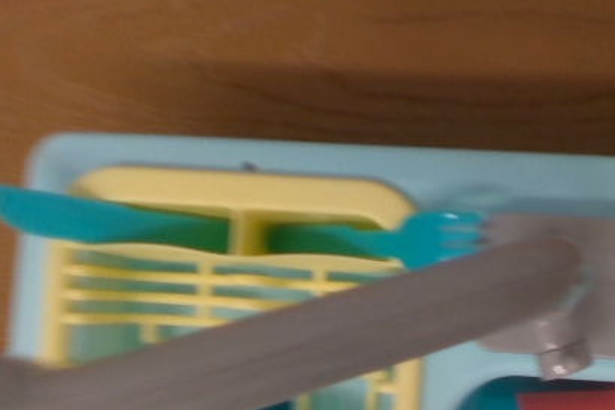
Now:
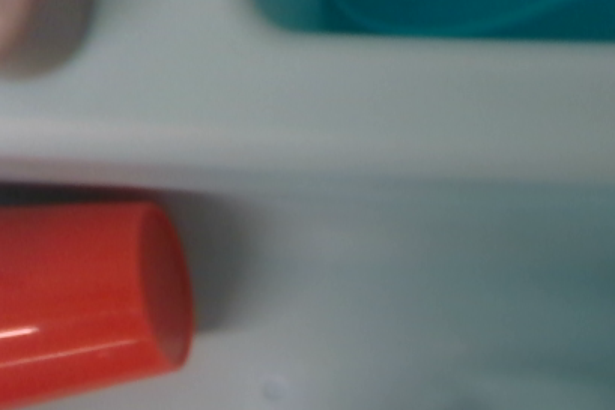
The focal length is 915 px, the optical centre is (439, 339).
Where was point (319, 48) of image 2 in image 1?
out of view
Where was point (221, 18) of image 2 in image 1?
out of view
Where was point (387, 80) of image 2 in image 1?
out of view
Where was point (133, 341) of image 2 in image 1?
out of view
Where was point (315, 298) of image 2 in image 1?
out of view
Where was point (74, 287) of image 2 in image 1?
out of view
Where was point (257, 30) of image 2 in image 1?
out of view
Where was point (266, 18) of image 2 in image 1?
out of view
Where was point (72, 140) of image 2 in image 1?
out of view
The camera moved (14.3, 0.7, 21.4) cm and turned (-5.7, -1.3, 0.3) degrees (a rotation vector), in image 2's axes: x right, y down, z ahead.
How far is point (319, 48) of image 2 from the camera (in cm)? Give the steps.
Match in image 1: out of view, so can't triangulate
Estimated depth: about 11.2 cm
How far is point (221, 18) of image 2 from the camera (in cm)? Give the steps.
Match in image 1: out of view, so can't triangulate
Estimated depth: about 11.2 cm
